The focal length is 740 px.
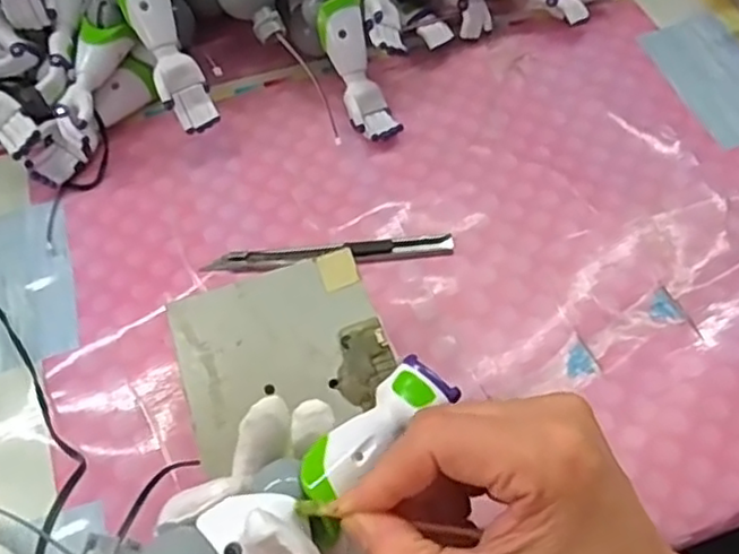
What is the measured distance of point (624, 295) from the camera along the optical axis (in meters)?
0.400

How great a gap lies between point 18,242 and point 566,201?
0.322m

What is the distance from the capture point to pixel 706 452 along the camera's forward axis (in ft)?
1.153

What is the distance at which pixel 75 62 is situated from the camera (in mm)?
446

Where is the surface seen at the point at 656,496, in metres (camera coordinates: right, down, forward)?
(0.132, 0.101, 0.343)

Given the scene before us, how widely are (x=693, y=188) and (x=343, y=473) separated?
0.950ft

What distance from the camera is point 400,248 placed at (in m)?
0.421

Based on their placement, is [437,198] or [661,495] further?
[437,198]

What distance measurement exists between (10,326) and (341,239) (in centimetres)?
18.7

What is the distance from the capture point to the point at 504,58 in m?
0.501

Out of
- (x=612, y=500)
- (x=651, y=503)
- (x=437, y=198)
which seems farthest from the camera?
(x=437, y=198)

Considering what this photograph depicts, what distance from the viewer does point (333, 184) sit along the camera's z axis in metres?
0.448

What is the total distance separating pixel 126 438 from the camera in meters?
0.371

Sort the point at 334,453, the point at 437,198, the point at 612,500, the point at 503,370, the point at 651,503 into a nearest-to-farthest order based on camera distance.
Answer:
the point at 612,500 < the point at 334,453 < the point at 651,503 < the point at 503,370 < the point at 437,198

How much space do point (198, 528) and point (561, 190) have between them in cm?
28.9

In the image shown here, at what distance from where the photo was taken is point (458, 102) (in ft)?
1.581

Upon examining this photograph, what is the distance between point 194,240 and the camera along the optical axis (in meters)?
0.430

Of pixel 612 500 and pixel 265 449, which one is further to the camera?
pixel 265 449

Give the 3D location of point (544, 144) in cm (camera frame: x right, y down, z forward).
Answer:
(10.8, -8.2, 45.7)

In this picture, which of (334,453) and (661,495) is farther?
(661,495)

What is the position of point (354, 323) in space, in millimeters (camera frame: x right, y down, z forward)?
(-7, 21, 338)

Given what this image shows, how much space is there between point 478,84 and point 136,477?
318 mm

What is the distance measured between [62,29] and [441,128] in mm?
238
